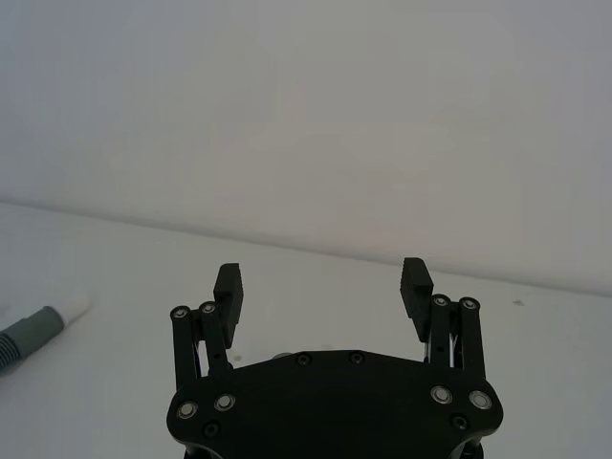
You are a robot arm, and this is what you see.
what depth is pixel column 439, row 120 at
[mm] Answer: 405 mm.
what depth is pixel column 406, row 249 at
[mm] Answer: 491 mm.
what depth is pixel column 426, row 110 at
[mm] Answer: 402 mm.
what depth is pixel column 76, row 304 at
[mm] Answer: 370 mm.
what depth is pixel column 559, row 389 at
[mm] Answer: 324 mm.
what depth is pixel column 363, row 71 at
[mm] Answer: 394 mm.
